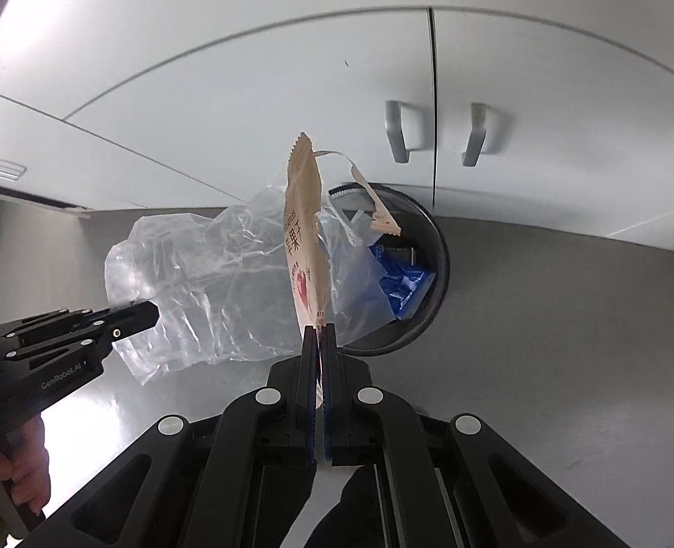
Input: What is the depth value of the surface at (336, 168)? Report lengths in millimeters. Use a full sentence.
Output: The camera is separated from the surface at (336, 168) by 393 millimeters.
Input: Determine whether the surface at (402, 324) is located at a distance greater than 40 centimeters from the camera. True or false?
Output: true
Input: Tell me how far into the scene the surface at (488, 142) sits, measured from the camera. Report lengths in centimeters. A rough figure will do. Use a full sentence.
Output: The distance between the lens and the surface at (488, 142) is 26 centimeters.
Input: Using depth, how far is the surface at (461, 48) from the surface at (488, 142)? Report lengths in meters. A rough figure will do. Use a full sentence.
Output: The vector from the surface at (461, 48) to the surface at (488, 142) has a length of 0.14 meters.
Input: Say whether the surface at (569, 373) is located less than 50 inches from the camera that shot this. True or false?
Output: true
